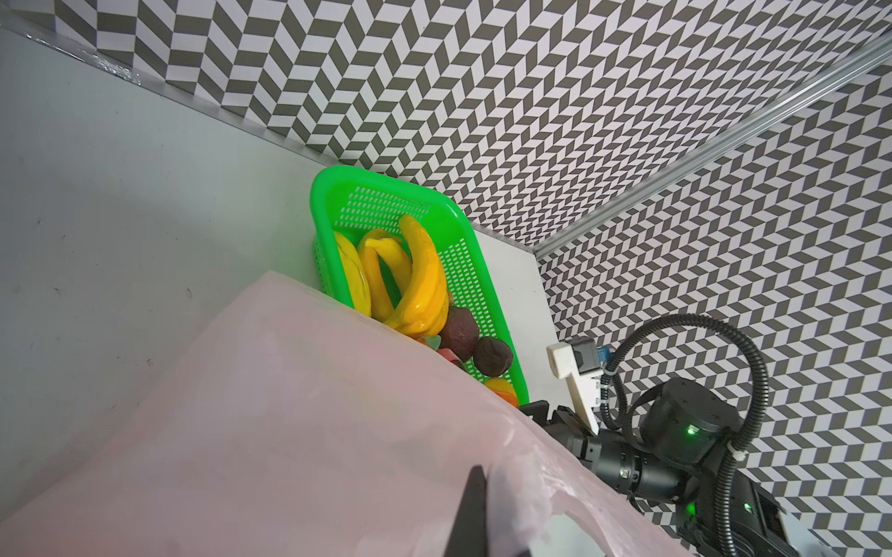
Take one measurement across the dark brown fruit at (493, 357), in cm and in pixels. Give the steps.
True span ≈ 5.8 cm
Edges: (474, 348), (510, 366)
Apparent span = √((510 − 474)² + (366 − 348)²) = 40 px
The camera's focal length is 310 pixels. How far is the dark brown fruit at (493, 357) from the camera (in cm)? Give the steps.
Depth = focal length × true span ÷ apparent span = 310 × 5.8 ÷ 40 = 45.0 cm
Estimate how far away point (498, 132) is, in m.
0.533
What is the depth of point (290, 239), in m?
0.405
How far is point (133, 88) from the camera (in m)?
0.338
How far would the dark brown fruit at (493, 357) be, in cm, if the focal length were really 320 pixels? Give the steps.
Depth = focal length × true span ÷ apparent span = 320 × 5.8 ÷ 40 = 46.4 cm
